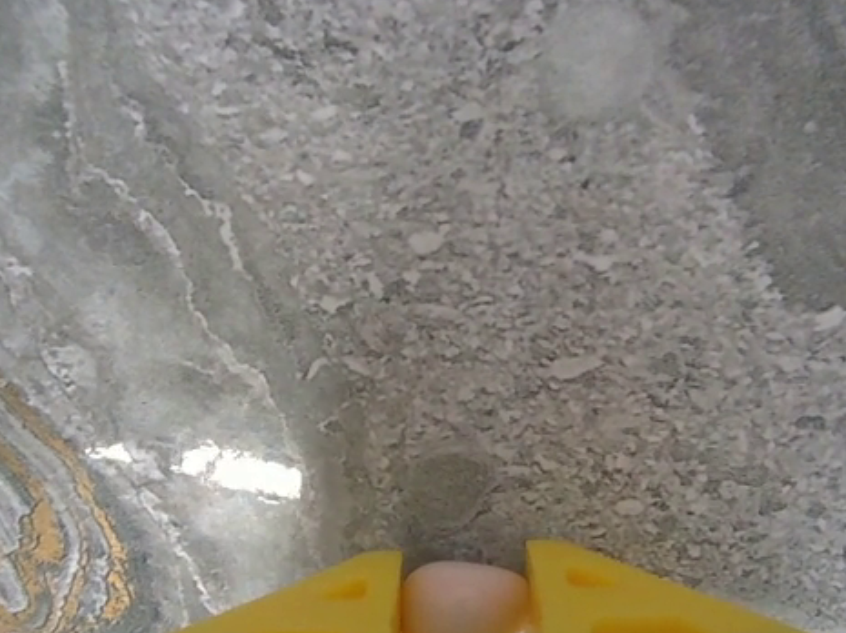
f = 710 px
Q1. How far off are the gripper fingertips from the pink earbud at [457, 624]?
A1. approximately 9 millimeters

